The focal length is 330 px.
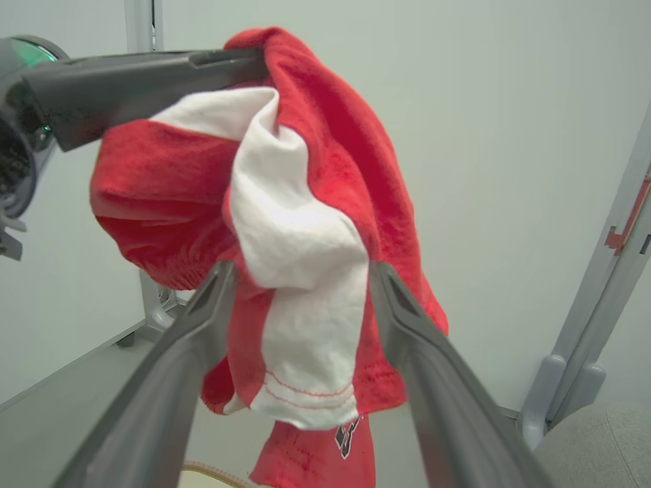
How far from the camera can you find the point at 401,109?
25.25 inches

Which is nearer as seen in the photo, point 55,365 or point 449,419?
point 449,419

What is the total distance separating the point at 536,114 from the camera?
583 mm

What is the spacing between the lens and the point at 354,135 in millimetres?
129

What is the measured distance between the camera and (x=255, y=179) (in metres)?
0.11

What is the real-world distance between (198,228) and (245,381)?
0.212ft

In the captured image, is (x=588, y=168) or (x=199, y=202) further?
(x=588, y=168)

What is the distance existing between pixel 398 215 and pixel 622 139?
63.3 cm

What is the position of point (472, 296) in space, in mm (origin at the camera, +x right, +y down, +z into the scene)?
(294, 106, 697)

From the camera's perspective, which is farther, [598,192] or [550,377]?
[550,377]

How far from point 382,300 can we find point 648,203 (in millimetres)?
705

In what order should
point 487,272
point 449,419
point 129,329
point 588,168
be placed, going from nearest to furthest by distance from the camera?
point 449,419
point 588,168
point 487,272
point 129,329

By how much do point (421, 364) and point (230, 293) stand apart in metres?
0.06

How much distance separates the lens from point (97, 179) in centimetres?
10.6

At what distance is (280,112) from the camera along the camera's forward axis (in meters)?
0.12

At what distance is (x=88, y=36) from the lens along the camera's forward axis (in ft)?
1.86

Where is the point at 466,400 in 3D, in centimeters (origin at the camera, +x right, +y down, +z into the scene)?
(2.7, 3.0, 6.6)

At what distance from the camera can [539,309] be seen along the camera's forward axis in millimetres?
667

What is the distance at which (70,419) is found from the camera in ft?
2.09

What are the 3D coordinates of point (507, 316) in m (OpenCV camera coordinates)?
(0.356, 0.142, 0.688)

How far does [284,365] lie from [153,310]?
0.84m

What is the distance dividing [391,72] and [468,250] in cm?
36.9

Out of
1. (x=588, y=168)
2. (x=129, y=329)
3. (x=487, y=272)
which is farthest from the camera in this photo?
(x=129, y=329)
